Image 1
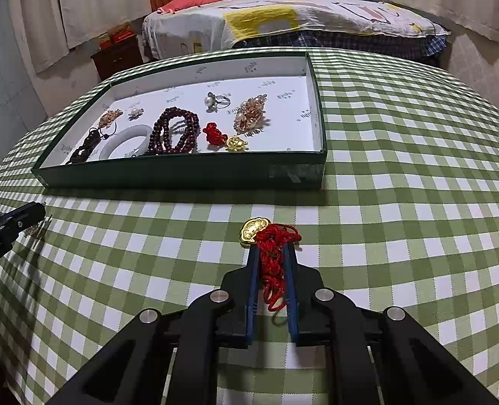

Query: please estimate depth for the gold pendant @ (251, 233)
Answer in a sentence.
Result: The gold pendant @ (251, 233) is at a depth of 13.9 cm.
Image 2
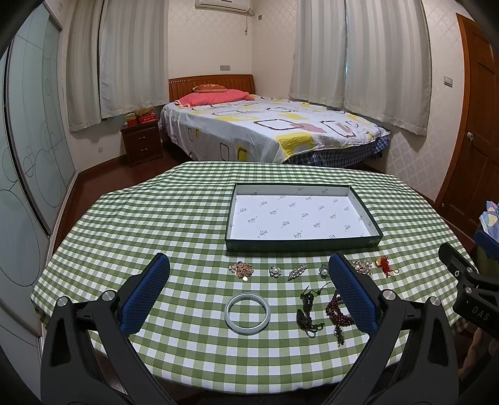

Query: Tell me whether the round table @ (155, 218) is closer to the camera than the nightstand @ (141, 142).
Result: yes
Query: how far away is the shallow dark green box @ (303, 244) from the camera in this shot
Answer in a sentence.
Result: The photo places the shallow dark green box @ (303, 244) at a depth of 34.2 cm.
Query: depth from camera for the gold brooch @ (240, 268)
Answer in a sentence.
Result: The range from the camera to the gold brooch @ (240, 268) is 32.1 cm.
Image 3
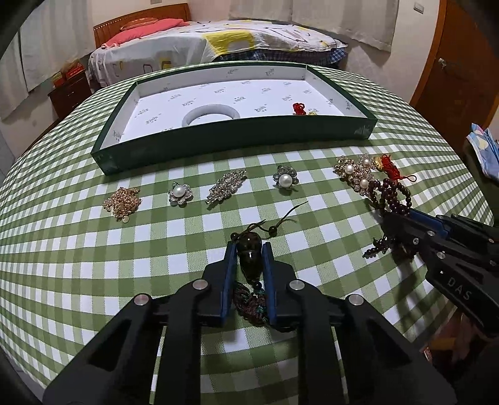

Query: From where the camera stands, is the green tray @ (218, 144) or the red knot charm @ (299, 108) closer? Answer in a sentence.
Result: Of the red knot charm @ (299, 108) and the green tray @ (218, 144), the one nearer the lens is the green tray.
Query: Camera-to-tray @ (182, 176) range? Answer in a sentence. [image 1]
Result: The photo places the tray @ (182, 176) at a depth of 16.1 cm.
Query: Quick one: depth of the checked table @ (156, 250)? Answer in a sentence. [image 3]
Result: The estimated depth of the checked table @ (156, 250) from the camera is 12.6 cm.
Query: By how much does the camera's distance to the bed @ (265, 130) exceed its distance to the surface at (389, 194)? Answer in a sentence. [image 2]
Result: Along the optical axis, the bed @ (265, 130) is offset behind the surface at (389, 194) by 30.5 cm.
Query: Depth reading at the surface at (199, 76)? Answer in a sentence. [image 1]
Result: Seen from the camera, the surface at (199, 76) lies at a depth of 29.6 cm.
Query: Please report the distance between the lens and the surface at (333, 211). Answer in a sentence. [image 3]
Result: Looking through the camera, the surface at (333, 211) is about 15.2 cm away.
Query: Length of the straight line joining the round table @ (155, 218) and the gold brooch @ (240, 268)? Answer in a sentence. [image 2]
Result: A string stretched from the round table @ (155, 218) to the gold brooch @ (240, 268) would measure 26.0 cm.
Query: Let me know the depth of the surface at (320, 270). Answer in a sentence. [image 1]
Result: The surface at (320, 270) lies at roughly 12.2 cm from the camera.
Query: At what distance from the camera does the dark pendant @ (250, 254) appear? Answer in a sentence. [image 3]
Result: Seen from the camera, the dark pendant @ (250, 254) lies at a depth of 11.4 cm.
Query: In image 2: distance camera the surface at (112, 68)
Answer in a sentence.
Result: The surface at (112, 68) sits 138.4 cm from the camera.
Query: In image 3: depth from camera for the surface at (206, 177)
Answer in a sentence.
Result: The depth of the surface at (206, 177) is 16.8 cm.
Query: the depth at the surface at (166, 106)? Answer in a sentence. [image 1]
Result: From the lens, the surface at (166, 106) is about 26.9 cm away.
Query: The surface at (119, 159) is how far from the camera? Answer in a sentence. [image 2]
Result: The surface at (119, 159) is at a depth of 207.2 cm.
